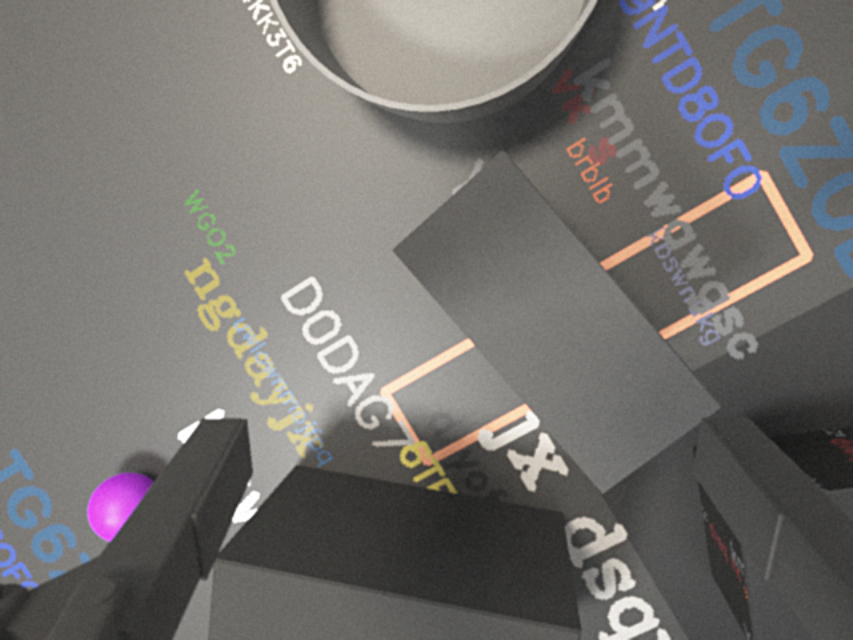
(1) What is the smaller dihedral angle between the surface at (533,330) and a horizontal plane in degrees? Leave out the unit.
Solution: 0
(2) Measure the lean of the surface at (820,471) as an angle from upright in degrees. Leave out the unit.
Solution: 0
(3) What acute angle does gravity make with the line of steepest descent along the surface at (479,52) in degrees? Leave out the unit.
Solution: 90
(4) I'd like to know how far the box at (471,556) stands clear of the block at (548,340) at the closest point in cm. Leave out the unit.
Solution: 4.6
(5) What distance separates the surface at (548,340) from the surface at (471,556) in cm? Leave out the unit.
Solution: 9.4
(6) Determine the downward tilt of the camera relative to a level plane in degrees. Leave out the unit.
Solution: 78
